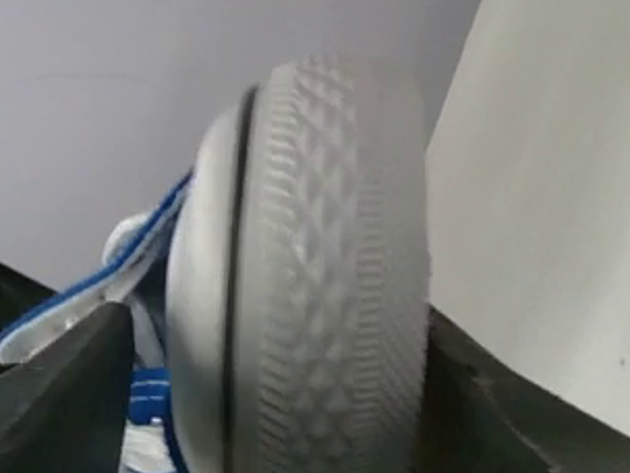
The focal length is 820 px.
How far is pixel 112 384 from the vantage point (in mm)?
124

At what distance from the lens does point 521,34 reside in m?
0.709

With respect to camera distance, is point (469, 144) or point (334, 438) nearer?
point (334, 438)

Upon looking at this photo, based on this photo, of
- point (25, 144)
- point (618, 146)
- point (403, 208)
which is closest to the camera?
point (403, 208)

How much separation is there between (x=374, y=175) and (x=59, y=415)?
0.053 m

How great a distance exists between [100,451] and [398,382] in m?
0.044

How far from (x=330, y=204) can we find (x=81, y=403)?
0.139ft

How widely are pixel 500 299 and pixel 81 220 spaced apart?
46.0 cm

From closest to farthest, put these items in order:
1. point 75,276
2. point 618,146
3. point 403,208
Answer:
1. point 403,208
2. point 618,146
3. point 75,276

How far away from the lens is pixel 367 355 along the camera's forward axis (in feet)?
0.373

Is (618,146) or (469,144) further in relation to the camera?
(469,144)

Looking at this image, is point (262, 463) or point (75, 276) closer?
point (262, 463)

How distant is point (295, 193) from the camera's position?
113mm

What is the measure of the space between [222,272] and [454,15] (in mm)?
770

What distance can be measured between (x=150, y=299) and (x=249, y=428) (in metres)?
0.050

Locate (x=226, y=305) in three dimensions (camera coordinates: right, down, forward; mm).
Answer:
(-13, 10, 116)

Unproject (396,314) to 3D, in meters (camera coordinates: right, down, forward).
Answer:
(0.011, 0.011, 0.114)

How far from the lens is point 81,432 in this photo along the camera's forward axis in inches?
4.16

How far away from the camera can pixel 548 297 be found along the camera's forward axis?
60.4 centimetres

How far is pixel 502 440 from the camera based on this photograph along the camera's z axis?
87 mm

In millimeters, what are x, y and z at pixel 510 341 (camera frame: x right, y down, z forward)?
(152, 81, 640)

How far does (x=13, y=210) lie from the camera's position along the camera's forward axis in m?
0.857

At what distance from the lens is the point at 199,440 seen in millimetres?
125
